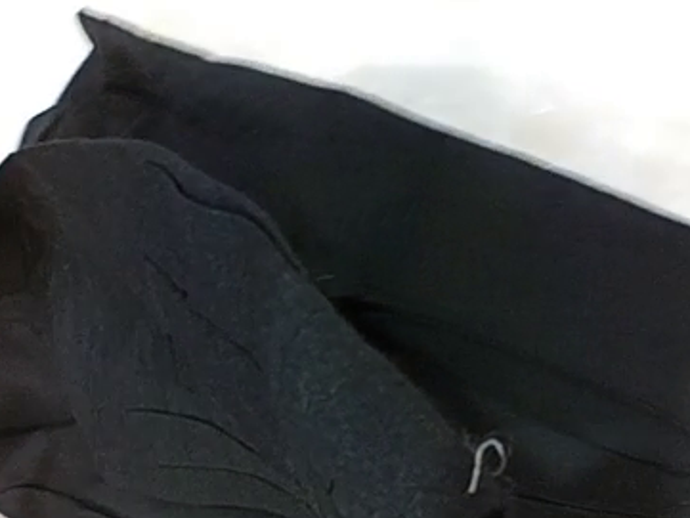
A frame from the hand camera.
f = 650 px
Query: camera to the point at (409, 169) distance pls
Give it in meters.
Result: From the viewpoint of this photo, the point at (409, 169) is 0.282 m away.
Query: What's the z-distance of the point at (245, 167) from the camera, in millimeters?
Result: The camera sees the point at (245, 167) at a depth of 309 mm.
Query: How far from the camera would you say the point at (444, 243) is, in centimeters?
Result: The estimated depth of the point at (444, 243) from the camera is 26.7 cm.
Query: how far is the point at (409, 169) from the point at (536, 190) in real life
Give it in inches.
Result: The straight-line distance between the point at (536, 190) and the point at (409, 169) is 2.2 in.
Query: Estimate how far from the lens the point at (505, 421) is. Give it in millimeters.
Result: From the viewpoint of this photo, the point at (505, 421) is 242 mm away.
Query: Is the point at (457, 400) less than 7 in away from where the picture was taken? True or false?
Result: False.
